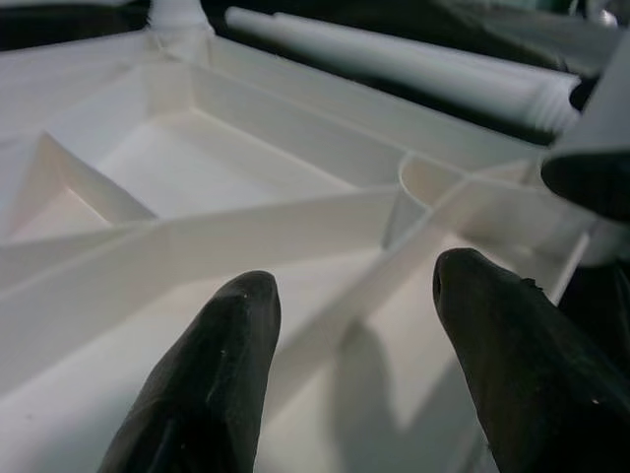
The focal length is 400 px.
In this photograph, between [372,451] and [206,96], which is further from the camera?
[206,96]

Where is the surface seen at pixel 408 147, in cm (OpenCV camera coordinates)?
(5.0, -4.9, 22.1)

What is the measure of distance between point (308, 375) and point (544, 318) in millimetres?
87

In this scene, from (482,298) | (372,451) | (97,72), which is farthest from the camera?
(97,72)

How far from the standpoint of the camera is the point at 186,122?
0.275 meters

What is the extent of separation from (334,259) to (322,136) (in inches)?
3.62

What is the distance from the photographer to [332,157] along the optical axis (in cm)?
23.3

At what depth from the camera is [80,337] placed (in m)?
0.131

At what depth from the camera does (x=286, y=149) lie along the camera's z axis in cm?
24.9

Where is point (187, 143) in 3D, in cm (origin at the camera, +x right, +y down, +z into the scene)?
(-8.4, -5.9, 25.5)

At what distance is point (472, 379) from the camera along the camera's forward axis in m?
0.082

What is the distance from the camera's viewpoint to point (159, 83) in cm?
27.1

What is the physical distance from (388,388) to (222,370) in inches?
3.43

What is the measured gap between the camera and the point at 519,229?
0.185 metres

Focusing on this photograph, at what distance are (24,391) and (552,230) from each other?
0.208 metres

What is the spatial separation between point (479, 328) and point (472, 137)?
15.6 cm

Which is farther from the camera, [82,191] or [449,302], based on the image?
[82,191]

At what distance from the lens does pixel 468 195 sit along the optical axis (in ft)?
0.641

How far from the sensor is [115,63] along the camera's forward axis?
26.4cm

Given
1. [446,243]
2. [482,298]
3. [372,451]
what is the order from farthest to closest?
1. [446,243]
2. [372,451]
3. [482,298]

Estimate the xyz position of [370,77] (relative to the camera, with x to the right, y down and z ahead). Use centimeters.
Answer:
(3.8, -11.5, 28.9)

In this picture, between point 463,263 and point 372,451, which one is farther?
point 372,451

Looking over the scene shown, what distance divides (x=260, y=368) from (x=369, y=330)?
0.260ft
